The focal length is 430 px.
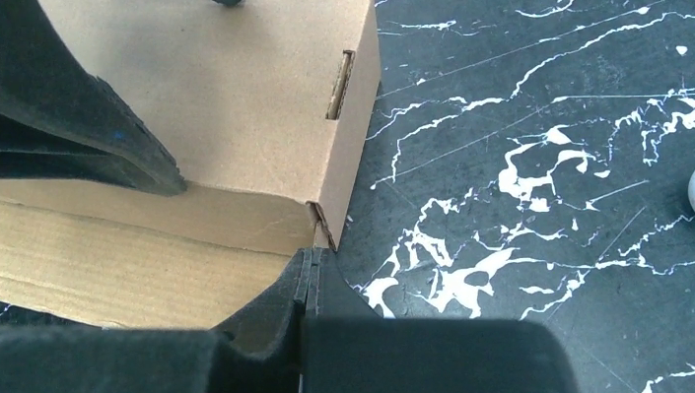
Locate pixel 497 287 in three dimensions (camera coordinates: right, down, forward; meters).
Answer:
(0.059, 0.036, 0.170)

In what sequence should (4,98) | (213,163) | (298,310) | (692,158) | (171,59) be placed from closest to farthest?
(4,98)
(298,310)
(213,163)
(171,59)
(692,158)

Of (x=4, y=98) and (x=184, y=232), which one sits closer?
(x=4, y=98)

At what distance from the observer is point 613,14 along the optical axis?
212mm

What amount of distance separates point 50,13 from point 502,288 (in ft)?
0.72

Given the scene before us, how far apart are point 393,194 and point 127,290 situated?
121 mm

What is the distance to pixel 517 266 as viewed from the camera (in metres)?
0.17

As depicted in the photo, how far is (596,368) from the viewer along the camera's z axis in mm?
156

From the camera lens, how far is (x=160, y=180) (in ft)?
0.40

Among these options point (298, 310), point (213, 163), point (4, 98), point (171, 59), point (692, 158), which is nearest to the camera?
point (4, 98)

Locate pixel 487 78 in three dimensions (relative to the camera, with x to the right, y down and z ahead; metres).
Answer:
(0.066, -0.056, 0.205)

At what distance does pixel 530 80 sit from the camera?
7.98 inches

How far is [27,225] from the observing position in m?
0.19

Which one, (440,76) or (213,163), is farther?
(440,76)

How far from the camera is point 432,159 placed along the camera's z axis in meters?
0.19

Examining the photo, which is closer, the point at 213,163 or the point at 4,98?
the point at 4,98

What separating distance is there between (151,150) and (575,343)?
16.0 centimetres

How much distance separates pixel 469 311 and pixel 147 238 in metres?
0.14

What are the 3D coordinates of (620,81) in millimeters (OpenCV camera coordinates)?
(124, -52, 198)

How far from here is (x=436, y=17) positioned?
222 millimetres

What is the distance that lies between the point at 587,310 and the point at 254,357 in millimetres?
160

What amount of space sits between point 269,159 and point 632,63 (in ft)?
0.58

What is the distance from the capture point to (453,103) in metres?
0.20
